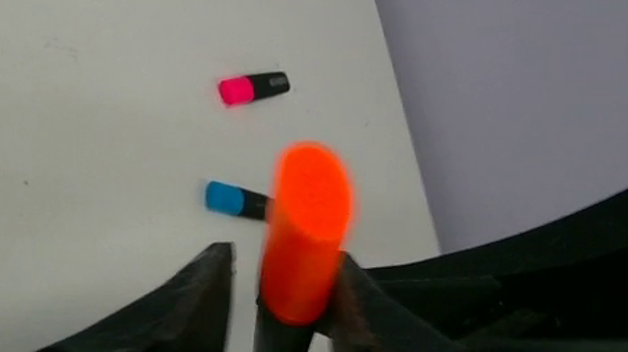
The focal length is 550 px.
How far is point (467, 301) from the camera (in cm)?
15.9
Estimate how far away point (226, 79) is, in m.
0.533
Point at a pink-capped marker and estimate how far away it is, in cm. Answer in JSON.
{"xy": [253, 88], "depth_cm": 55.2}
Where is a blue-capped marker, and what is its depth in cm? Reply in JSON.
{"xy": [236, 200], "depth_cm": 49.7}
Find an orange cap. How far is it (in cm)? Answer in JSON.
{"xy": [307, 225], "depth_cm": 10.2}
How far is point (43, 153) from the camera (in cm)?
38.4
